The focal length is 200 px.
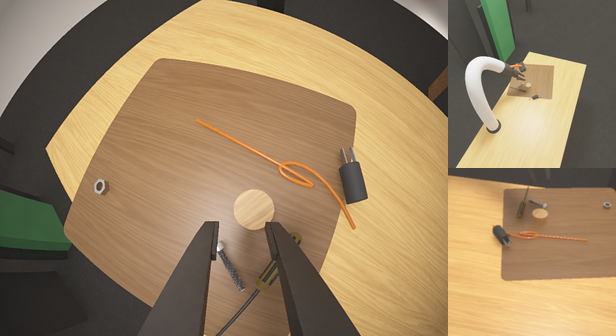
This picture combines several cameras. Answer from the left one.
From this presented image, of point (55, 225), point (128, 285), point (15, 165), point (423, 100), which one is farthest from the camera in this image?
point (15, 165)

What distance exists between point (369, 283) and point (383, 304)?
45 millimetres

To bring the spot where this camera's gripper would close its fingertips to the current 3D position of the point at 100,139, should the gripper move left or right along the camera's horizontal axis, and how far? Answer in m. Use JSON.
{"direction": "left", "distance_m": 0.200}

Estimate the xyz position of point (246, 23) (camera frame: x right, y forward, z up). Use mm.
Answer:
(44, 308, 280)

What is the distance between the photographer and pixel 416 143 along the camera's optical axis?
0.639 feet

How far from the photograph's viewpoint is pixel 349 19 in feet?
4.449

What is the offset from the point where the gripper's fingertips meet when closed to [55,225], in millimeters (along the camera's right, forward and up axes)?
(-1154, 848, -357)

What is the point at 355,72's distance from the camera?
245 millimetres

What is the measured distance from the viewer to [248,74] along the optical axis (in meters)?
0.260

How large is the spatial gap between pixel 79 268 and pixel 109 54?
1941mm

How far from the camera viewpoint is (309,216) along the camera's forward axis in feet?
0.626

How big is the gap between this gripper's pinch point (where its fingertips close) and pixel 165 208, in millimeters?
135

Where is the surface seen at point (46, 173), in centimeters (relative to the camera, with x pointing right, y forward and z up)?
(-150.8, 119.1, -4.5)

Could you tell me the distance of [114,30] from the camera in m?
1.757

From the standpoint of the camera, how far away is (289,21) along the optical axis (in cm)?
30.1

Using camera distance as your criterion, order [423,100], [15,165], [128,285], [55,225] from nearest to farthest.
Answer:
[128,285] < [423,100] < [55,225] < [15,165]

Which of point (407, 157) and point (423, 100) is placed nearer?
point (407, 157)

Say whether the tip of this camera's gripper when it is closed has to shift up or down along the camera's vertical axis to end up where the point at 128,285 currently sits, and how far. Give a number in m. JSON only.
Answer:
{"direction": "down", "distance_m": 0.111}

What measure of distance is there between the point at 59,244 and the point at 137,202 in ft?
3.981

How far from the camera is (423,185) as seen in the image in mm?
175

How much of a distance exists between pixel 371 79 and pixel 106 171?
431 mm

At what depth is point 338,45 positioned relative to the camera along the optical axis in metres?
0.268

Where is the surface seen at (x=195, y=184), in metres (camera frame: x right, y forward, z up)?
(-0.032, 0.218, -0.018)

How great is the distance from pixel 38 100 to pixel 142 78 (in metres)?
2.677

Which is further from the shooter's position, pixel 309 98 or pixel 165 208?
pixel 309 98

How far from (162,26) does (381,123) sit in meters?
0.458

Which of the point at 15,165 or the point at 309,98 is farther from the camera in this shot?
the point at 15,165
